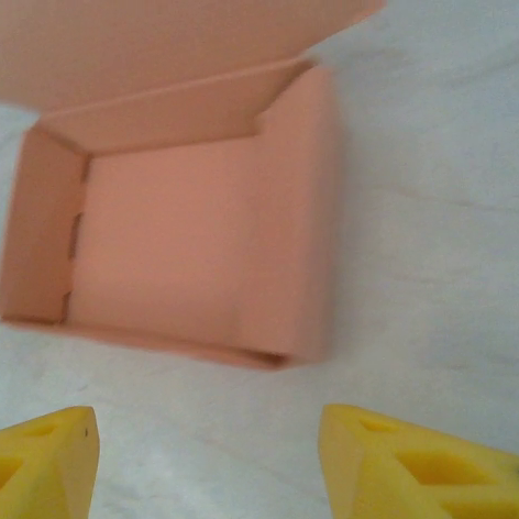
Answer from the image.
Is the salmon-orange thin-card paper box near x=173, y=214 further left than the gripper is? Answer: yes
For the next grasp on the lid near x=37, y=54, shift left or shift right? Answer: left
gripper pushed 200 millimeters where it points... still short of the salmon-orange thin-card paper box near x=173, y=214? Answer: no
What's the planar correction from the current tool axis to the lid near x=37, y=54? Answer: 6.7 centimeters to the left, 7.2 centimeters up
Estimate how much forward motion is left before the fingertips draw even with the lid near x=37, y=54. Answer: 12.3 centimeters
